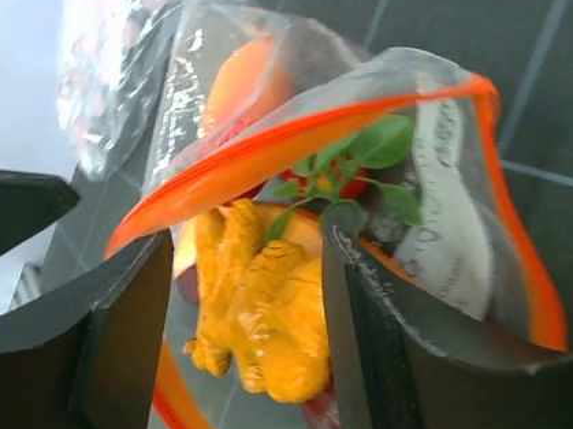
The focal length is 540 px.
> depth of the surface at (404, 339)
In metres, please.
Approximately 0.077 metres
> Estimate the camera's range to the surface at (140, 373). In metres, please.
Approximately 0.111 metres
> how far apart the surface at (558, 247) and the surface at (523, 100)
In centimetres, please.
Approximately 6.4 centimetres
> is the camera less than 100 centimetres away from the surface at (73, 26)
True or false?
True
